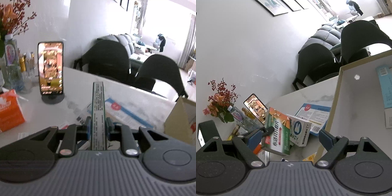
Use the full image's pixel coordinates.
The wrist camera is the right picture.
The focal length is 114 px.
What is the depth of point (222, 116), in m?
0.576
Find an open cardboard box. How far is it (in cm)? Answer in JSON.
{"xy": [346, 93], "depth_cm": 27.5}
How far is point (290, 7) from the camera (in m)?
1.540
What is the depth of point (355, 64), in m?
0.255
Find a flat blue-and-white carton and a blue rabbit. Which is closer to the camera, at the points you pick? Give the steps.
Flat blue-and-white carton: pixel (313, 113), depth: about 39.3 cm
Blue rabbit: pixel (301, 133), depth: about 32.5 cm
Compare the depths: 32.5 < 39.3
Closer: blue rabbit
